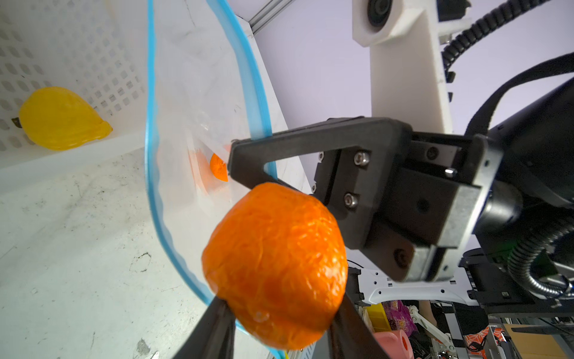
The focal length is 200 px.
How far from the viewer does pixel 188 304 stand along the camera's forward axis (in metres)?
0.280

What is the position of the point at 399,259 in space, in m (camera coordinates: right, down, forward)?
(0.055, 0.036, 0.094)

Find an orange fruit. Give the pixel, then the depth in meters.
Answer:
[275,264], 0.063 meters

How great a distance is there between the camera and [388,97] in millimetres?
127

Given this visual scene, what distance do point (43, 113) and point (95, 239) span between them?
0.123m

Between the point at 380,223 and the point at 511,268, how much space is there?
13.9 centimetres

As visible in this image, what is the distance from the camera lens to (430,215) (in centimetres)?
9.0

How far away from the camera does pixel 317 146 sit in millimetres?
100

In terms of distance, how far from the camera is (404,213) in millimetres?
101

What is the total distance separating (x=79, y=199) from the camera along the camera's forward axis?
215mm

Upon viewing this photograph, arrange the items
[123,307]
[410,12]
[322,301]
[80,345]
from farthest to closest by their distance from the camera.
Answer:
[123,307], [80,345], [410,12], [322,301]

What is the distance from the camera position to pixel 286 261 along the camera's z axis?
0.208 ft

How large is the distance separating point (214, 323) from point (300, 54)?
0.754 meters

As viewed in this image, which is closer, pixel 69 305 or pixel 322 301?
pixel 322 301

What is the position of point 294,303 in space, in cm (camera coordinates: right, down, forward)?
(0.4, 3.6, 6.1)

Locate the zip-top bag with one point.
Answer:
(192, 93)

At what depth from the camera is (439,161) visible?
9.5cm

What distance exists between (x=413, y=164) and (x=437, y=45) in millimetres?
55
